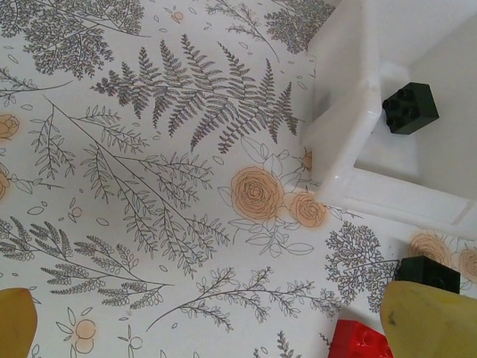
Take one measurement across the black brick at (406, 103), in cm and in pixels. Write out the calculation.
Actual size ≈ 3.7 cm
Opposite edges: (399, 89), (420, 128)
Size in pixels = √((420 − 399)² + (128 − 89)²) = 44 px
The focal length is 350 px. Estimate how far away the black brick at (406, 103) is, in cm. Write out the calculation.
Distance = focal length × actual size / size in pixels = 350 × 3.7 / 44 = 29.4 cm
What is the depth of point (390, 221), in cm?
26.9
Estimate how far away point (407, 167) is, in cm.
28.9
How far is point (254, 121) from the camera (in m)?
0.269
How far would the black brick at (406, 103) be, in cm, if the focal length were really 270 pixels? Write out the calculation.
Distance = focal length × actual size / size in pixels = 270 × 3.7 / 44 = 22.7 cm
